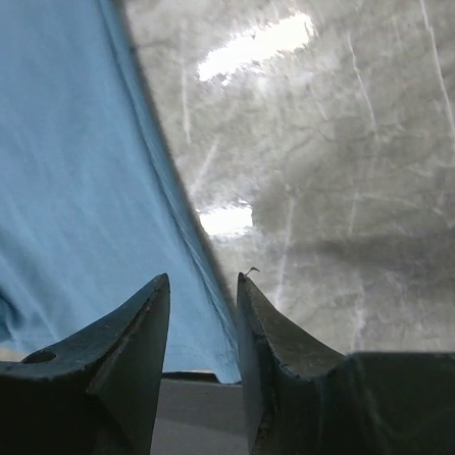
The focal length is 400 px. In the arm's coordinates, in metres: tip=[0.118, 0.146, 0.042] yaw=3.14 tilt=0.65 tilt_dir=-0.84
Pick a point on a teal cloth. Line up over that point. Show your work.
Teal cloth: at (32, 193)
Where the gripper would land: (244, 248)
Offset right in the picture ≈ -0.134 m
Offset up in the picture ≈ 0.009 m
Picture right, in the arm's axes = (cos(yaw), sin(yaw)) = (cos(3.14), sin(3.14)) = (-1.000, 0.002)
Picture up, in the arm's axes = (-sin(yaw), cos(yaw)) = (-0.002, -1.000)
Move = offset right × picture right + offset up × picture up = -0.134 × (-1.000, 0.002) + 0.009 × (-0.002, -1.000) = (0.134, -0.009) m
Goal = tip + move = (0.118, 0.146) + (0.134, -0.009) = (0.252, 0.137) m
Distance to move = √(0.134² + (-0.009)²) = 0.134 m
Lined up already (within 0.02 m)? 0.134 ≥ 0.02, so no
